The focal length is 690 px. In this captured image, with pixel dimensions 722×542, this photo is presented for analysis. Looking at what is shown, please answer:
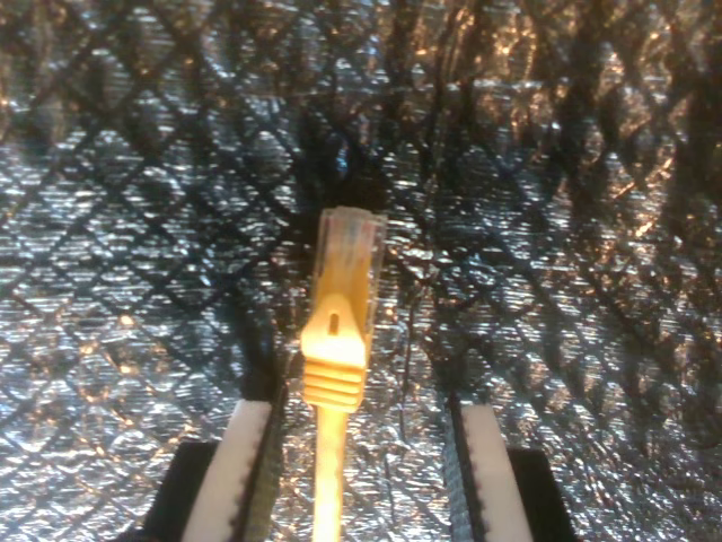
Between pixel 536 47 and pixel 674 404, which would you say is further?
pixel 674 404

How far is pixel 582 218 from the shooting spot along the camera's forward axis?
0.131 m

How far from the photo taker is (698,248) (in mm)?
137

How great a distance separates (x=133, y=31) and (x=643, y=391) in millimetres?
124

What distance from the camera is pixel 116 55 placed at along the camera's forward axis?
106 millimetres

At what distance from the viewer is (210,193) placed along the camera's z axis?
11.9 centimetres

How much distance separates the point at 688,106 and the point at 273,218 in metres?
0.076

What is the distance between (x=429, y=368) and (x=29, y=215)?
0.080 meters

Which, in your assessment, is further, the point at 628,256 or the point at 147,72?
the point at 628,256

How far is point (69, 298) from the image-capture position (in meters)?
0.123

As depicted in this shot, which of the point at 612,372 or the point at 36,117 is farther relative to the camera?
the point at 612,372

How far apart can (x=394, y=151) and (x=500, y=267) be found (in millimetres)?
32

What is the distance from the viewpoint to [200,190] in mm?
118

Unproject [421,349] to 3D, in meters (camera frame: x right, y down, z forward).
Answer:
(0.011, 0.017, 0.141)

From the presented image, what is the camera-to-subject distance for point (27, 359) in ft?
0.419

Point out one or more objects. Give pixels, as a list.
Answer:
- cable [336, 338]

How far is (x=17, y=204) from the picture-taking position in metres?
0.114

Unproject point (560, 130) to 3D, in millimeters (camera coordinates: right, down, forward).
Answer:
(34, -24, 122)
